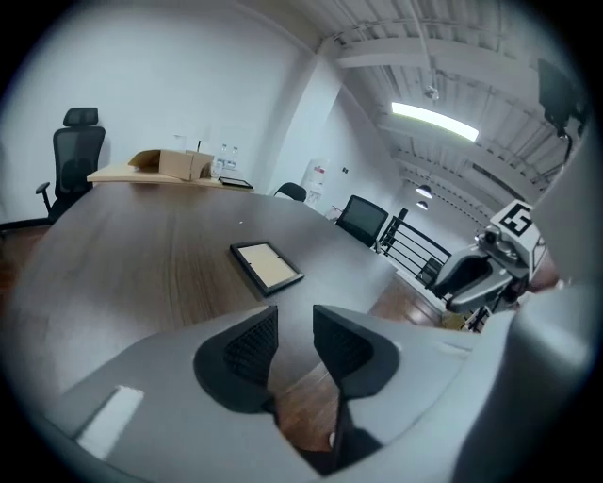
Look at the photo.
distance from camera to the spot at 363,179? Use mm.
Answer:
I'd estimate 3060 millimeters.
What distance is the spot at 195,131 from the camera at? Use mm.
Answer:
I'd say 819 millimeters.
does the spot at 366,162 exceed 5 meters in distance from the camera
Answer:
No
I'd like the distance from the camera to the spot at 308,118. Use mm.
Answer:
1325 millimeters or so.
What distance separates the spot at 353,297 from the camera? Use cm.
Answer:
30.3 centimeters from the camera.
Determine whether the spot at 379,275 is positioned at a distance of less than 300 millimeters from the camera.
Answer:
No
